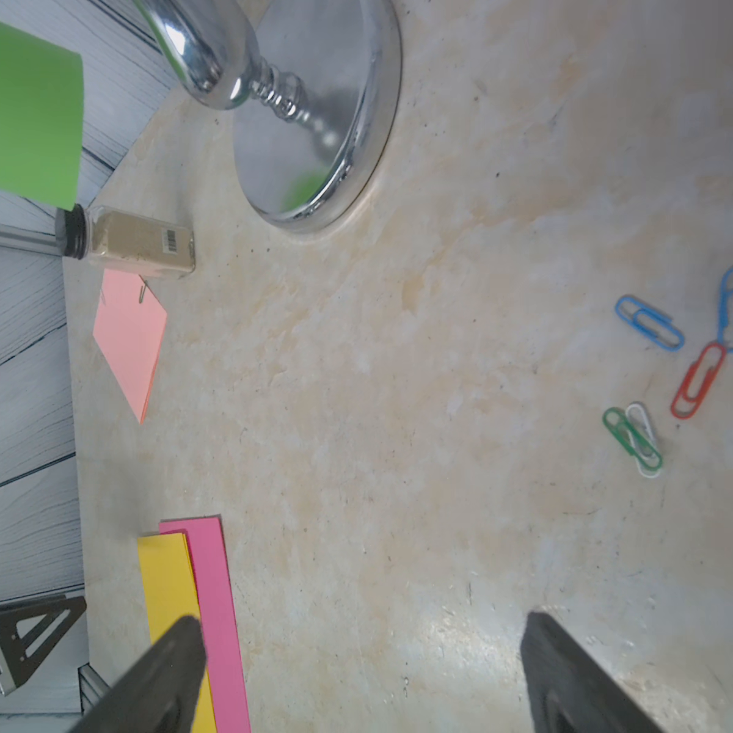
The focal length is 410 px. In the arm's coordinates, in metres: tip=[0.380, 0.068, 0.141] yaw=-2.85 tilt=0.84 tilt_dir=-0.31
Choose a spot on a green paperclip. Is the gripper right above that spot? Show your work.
Green paperclip: at (635, 444)
Where the gripper would land: (554, 504)
Error right in the image: about 0.031 m
Error up in the image: about 0.029 m
Image right, in the arm's axes = (cos(yaw), sin(yaw)) = (cos(-2.85), sin(-2.85)) = (-0.958, -0.287)
Image up, in the arm's axes = (-sin(yaw), cos(yaw)) = (0.287, -0.958)
Move = error right * image right + error up * image up = 0.031 * (-0.958, -0.287) + 0.029 * (0.287, -0.958) = (-0.021, -0.037) m
New position = tip + move = (0.380, 0.068) + (-0.021, -0.037) = (0.359, 0.031) m
Distance to move = sqrt((-0.021)^2 + (-0.037)^2) = 0.043 m
Lined up (within 0.02 m)? 0.043 >= 0.02, so no
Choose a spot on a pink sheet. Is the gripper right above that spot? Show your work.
Pink sheet: at (203, 530)
Where the gripper would land: (554, 504)
Error right in the image: about -0.332 m
Error up in the image: about -0.091 m
Image right, in the arm's axes = (cos(yaw), sin(yaw)) = (cos(-2.85), sin(-2.85)) = (-0.958, -0.287)
Image up, in the arm's axes = (-sin(yaw), cos(yaw)) = (0.287, -0.958)
Move = error right * image right + error up * image up = -0.332 * (-0.958, -0.287) + (-0.091) * (0.287, -0.958) = (0.292, 0.182) m
New position = tip + move = (0.380, 0.068) + (0.292, 0.182) = (0.672, 0.250) m
Distance to move = sqrt(0.292^2 + 0.182^2) = 0.344 m
Lined up (within 0.02 m)? 0.344 >= 0.02, so no
